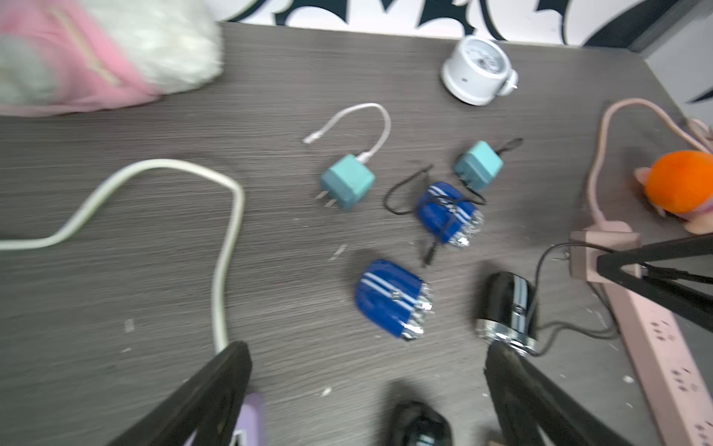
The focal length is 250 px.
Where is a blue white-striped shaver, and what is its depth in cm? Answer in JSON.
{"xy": [392, 298], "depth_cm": 22.4}
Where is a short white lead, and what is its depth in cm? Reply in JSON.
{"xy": [386, 132], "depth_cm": 33.9}
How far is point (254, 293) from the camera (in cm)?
23.7
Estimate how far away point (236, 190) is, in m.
0.252
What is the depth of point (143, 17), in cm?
22.0
